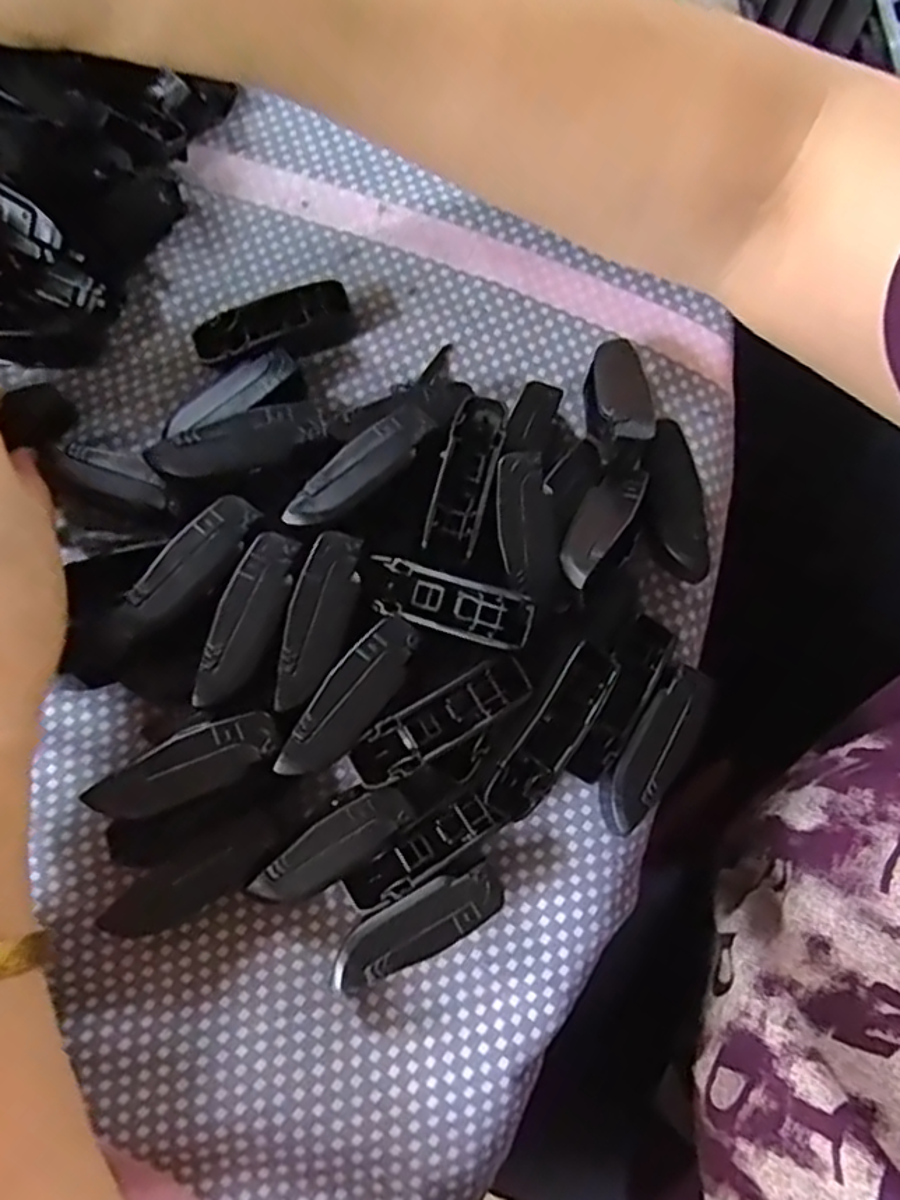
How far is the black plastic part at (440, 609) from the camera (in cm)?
23.5
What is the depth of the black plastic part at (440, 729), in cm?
23.0
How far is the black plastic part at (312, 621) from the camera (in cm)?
23.4
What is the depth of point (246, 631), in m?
0.232
